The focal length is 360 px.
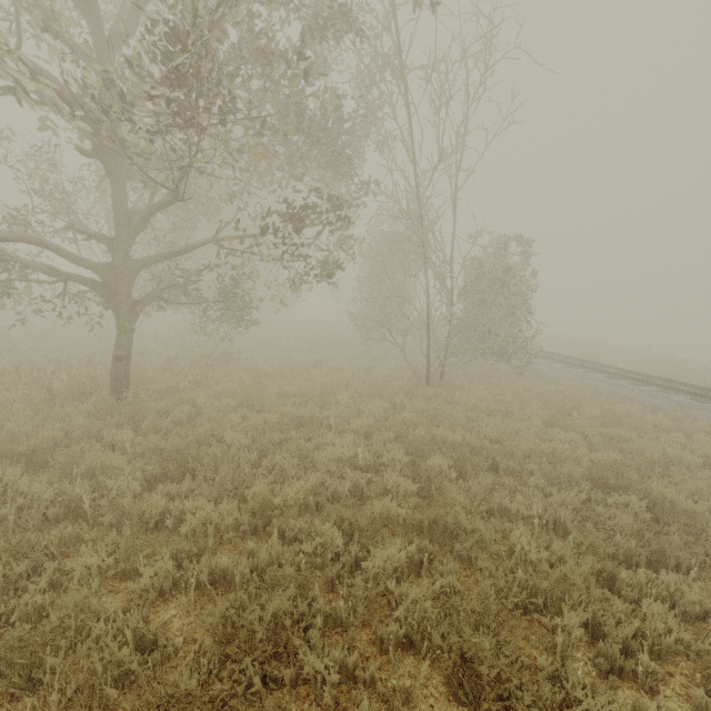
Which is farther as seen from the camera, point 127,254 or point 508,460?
point 127,254

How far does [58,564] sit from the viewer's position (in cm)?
409

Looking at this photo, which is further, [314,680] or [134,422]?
[134,422]

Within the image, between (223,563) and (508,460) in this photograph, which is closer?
(223,563)

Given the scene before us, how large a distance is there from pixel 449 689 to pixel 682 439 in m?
9.83

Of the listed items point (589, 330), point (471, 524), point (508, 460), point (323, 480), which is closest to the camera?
point (471, 524)

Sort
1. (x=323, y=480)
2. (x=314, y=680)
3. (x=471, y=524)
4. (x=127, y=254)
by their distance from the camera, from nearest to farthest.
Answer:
(x=314, y=680)
(x=471, y=524)
(x=323, y=480)
(x=127, y=254)

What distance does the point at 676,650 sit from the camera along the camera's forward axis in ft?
12.0

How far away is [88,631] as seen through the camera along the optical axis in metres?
3.21

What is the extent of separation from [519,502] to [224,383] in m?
7.57

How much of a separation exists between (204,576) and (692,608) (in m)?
5.37

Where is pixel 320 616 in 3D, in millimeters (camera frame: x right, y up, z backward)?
(-346, -2573, -3512)

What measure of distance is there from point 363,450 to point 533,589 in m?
3.51

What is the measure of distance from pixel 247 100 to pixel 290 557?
648cm

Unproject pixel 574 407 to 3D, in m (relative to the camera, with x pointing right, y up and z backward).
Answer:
(6.89, -1.62, -11.16)

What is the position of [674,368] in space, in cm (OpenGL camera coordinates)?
(1756, -70, -1955)

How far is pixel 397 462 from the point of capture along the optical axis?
638 cm

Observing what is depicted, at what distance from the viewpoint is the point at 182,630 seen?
11.2 feet

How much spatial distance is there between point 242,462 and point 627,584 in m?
5.61

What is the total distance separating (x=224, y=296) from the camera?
11.1 meters

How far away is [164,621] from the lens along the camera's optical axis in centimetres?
353

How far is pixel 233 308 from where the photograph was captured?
37.1 ft

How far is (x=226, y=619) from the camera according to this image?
335 cm
